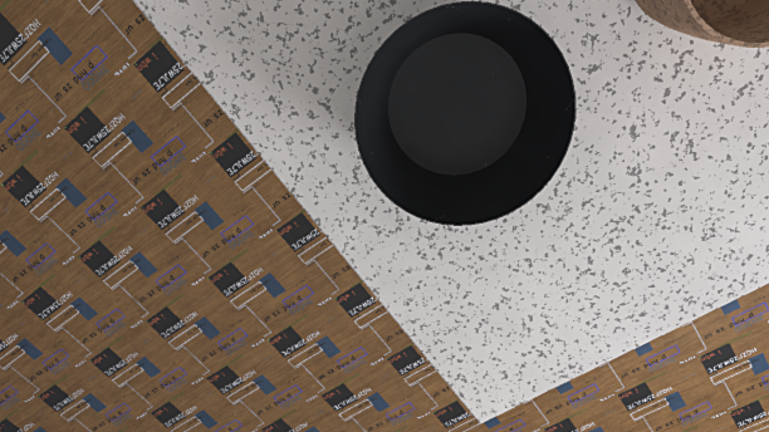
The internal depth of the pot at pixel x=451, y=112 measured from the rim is 6 centimeters.
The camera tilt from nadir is 21 degrees.
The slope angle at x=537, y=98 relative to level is 68 degrees.
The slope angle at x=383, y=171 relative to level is 72 degrees.
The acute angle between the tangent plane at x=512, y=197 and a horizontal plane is 73 degrees.
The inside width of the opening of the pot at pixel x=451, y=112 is 16 centimeters.
